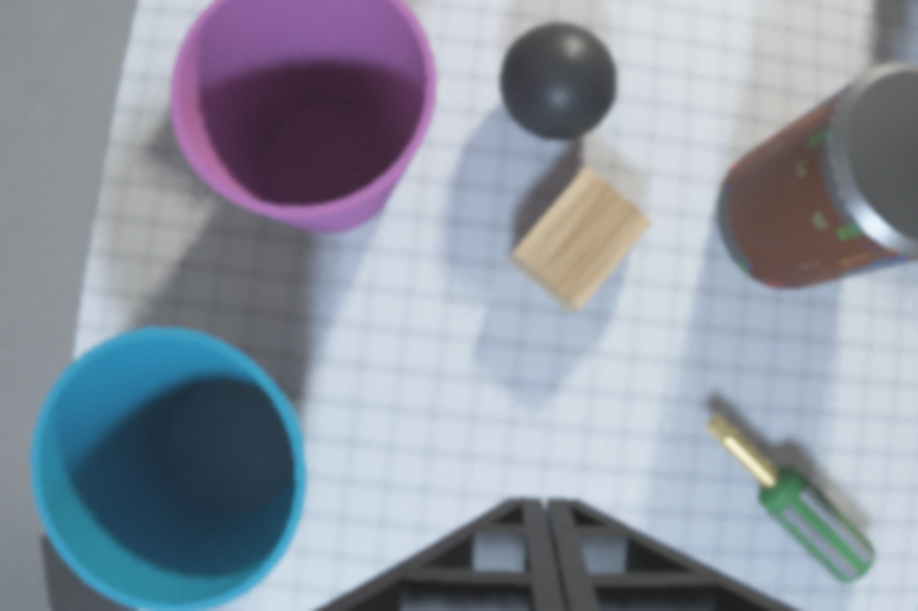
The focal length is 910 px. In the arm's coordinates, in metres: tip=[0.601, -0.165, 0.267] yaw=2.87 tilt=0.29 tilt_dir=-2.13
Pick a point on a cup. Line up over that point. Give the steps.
Cup: pixel (170, 471)
Going straight down, the gripper lands at: (456, 427)
Gap right in the image ≈ -0.117 m
Gap up in the image ≈ -0.023 m
Image right, in the arm's axes = (cos(yaw), sin(yaw)) = (cos(2.87), sin(2.87)) = (-0.963, 0.268)
Image up, in the arm's axes = (-sin(yaw), cos(yaw)) = (-0.268, -0.963)
Move = gap right × image right + gap up × image up = -0.117 × (-0.963, 0.268) + (-0.023) × (-0.268, -0.963) = (0.119, -0.009) m
New position = tip + move = (0.601, -0.165) + (0.119, -0.009) = (0.720, -0.174) m
Length of the move = √(0.119² + (-0.009)²) = 0.119 m
Lined up to begin with (within 0.02 m)? 0.119 ≥ 0.02, so no
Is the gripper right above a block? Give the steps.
Block: pixel (581, 240)
Going straight down, the gripper lands at: (456, 427)
Gap right in the image ≈ 0.046 m
Gap up in the image ≈ 0.077 m
Image right, in the arm's axes = (cos(yaw), sin(yaw)) = (cos(2.87), sin(2.87)) = (-0.963, 0.268)
Image up, in the arm's axes = (-sin(yaw), cos(yaw)) = (-0.268, -0.963)
Move = gap right × image right + gap up × image up = 0.046 × (-0.963, 0.268) + 0.077 × (-0.268, -0.963) = (-0.065, -0.062) m
New position = tip + move = (0.601, -0.165) + (-0.065, -0.062) = (0.536, -0.227) m
Length of the move = √((-0.065)² + (-0.062)²) = 0.090 m
Lined up (within 0.02 m)? 0.090 ≥ 0.02, so no
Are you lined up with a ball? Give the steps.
Ball: pixel (558, 80)
Going straight down, the gripper lands at: (456, 427)
Gap right in the image ≈ 0.032 m
Gap up in the image ≈ 0.135 m
Image right, in the arm's axes = (cos(yaw), sin(yaw)) = (cos(2.87), sin(2.87)) = (-0.963, 0.268)
Image up, in the arm's axes = (-sin(yaw), cos(yaw)) = (-0.268, -0.963)
Move = gap right × image right + gap up × image up = 0.032 × (-0.963, 0.268) + 0.135 × (-0.268, -0.963) = (-0.067, -0.121) m
New position = tip + move = (0.601, -0.165) + (-0.067, -0.121) = (0.534, -0.286) m
Length of the move = √((-0.067)² + (-0.121)²) = 0.138 m
Lined up (within 0.02 m)? 0.138 ≥ 0.02, so no
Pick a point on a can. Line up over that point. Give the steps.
Can: pixel (860, 181)
Going straight down, the gripper lands at: (456, 427)
Gap right in the image ≈ 0.118 m
Gap up in the image ≈ 0.085 m
Image right, in the arm's axes = (cos(yaw), sin(yaw)) = (cos(2.87), sin(2.87)) = (-0.963, 0.268)
Image up, in the arm's axes = (-sin(yaw), cos(yaw)) = (-0.268, -0.963)
Move = gap right × image right + gap up × image up = 0.118 × (-0.963, 0.268) + 0.085 × (-0.268, -0.963) = (-0.136, -0.050) m
New position = tip + move = (0.601, -0.165) + (-0.136, -0.050) = (0.465, -0.215) m
Length of the move = √((-0.136)² + (-0.050)²) = 0.145 m
Lined up to begin with (within 0.02 m)? 0.145 ≥ 0.02, so no
